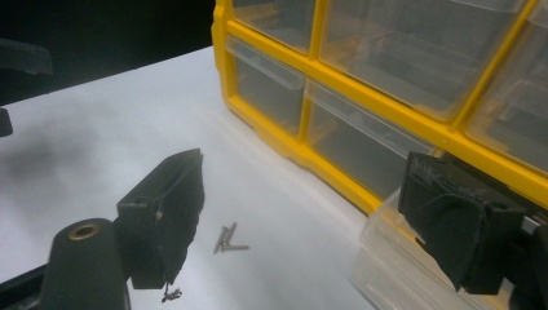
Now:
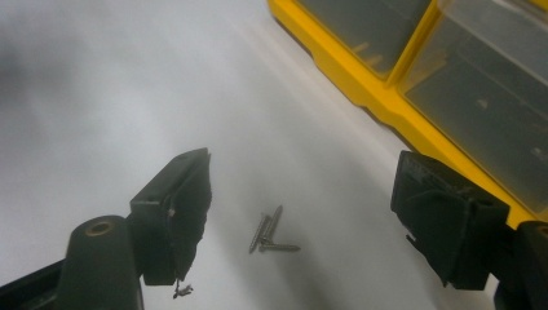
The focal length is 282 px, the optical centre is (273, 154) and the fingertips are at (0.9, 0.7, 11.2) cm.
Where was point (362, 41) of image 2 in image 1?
[284, 119]
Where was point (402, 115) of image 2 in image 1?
[312, 160]
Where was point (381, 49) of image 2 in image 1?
[295, 122]
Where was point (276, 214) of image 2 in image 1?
[232, 227]
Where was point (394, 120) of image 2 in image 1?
[308, 163]
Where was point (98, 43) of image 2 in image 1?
[107, 132]
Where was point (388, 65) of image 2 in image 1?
[298, 130]
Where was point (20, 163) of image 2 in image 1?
[48, 212]
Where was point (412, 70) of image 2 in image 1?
[311, 130]
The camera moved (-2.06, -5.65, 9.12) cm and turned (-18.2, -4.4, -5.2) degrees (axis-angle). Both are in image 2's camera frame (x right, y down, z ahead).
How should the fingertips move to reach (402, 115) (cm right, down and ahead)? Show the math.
In image 1: (312, 160)
Lens distortion: small
With the camera's turn undone = (312, 160) rotated by (18.2, 4.4, 5.2) degrees = (340, 72)
Disparity in x = 340 - 402 = -62 px
Pixels from centre = 340 - 273 = 67 px
Depth = (focal length · move right - pixels from centre · move ahead) / disparity = (282 · (-2.06) - 67 · 9.12) / (-62) = (-580.92 - 611.04) / (-62) = -1191.96 / (-62) = 19.2 cm
Right of the camera = (x - centre x) · depth / focal length = (402 - 273) · 19.2 / 282 = 8.8 cm
Down from the camera = (y - centre y) · depth / focal length = (115 - 154) · 19.2 / 282 = -2.7 cm
From the fingertips = (right, down, depth) - fingertips = (8.8, -2.7, 19.2) - (0.9, 0.7, 11.2) = (7.9, -3.4, 8.0) cm
Would the fingertips close on that exact spot? no
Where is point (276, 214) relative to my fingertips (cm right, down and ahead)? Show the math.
In image 1: (232, 227)
Lens distortion: small
With the camera's turn undone = (232, 227) rotated by (18.2, 4.4, 5.2) degrees = (253, 133)
Disparity in y = 133 - 214 = -81 px
Pixels from centre = 133 - 154 = -21 px
Depth = (focal length · move down - pixels from centre · move ahead) / disparity = (282 · (-5.65) - (-21) · 9.12) / (-81) = (-1593.3 - (-191.52)) / (-81) = -1401.78 / (-81) = 17.3 cm
Right of the camera = (x - centre x) · depth / focal length = (276 - 273) · 17.3 / 282 = 0.2 cm
Down from the camera = (y - centre y) · depth / focal length = (214 - 154) · 17.3 / 282 = 3.7 cm
From the fingertips = (right, down, depth) - fingertips = (0.2, 3.7, 17.3) - (0.9, 0.7, 11.2) = (-0.7, 3.0, 6.1) cm
Would the fingertips close on that exact spot? no
